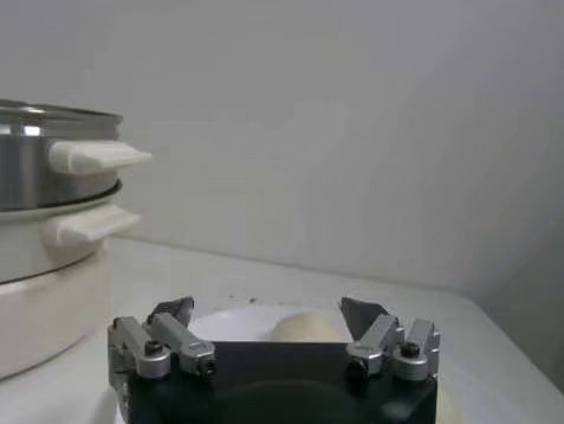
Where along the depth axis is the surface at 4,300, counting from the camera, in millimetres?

281

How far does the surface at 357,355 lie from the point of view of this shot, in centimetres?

15.3

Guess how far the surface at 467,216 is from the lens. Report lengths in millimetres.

643

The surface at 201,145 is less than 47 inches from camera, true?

yes

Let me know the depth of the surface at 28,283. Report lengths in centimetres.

29.6

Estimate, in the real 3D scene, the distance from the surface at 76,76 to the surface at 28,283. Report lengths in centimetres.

47.5

